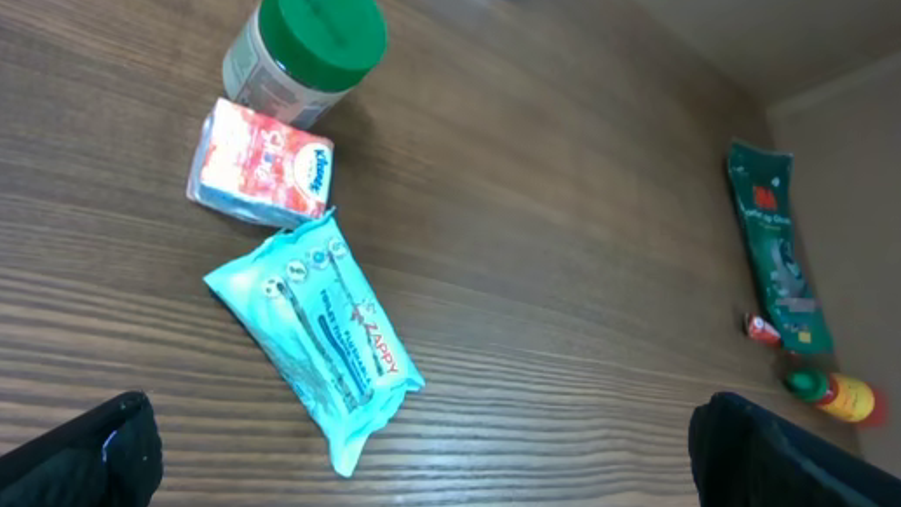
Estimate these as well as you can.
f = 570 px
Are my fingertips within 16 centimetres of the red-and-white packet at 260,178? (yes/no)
No.
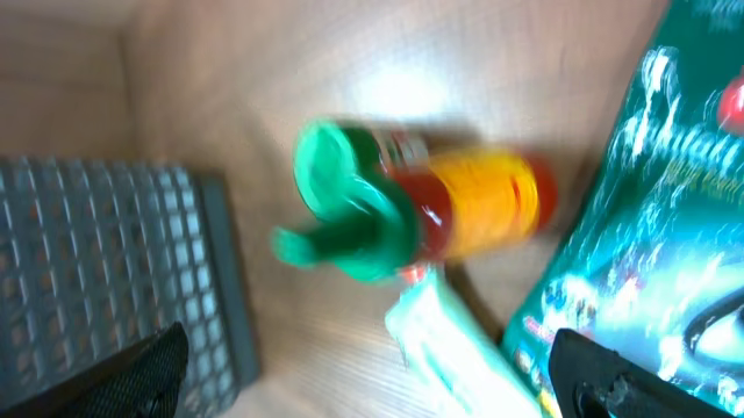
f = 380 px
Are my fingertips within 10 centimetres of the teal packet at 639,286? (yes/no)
No.
